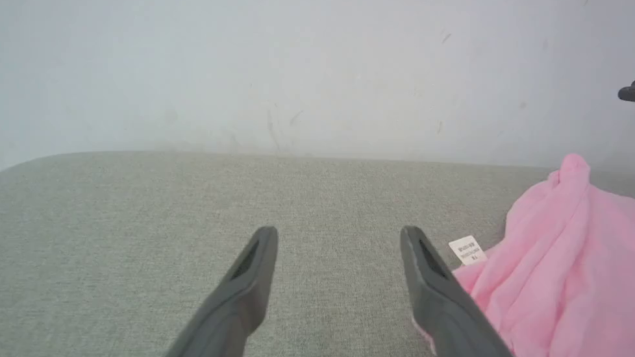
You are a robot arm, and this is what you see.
[request] Please tell me the depth of pixel (56, 307) as seen from the camera.
(A) 20 centimetres
(B) 39 centimetres
(C) 10 centimetres
(D) 5 centimetres
[reply] A
[request] depth of pixel (67, 113)
(A) 50 centimetres
(B) 209 centimetres
(C) 102 centimetres
(D) 427 centimetres
[reply] A
[request] Checking: how far is pixel (376, 66) from pixel (354, 43)?
(A) 1 centimetre
(B) 4 centimetres
(C) 2 centimetres
(D) 10 centimetres
[reply] B
[request] How far from the camera would you say pixel (376, 66) is?
(A) 46 centimetres
(B) 31 centimetres
[reply] A
[request] What is the depth value of pixel (150, 45)?
(A) 85 centimetres
(B) 44 centimetres
(C) 12 centimetres
(D) 23 centimetres
[reply] B
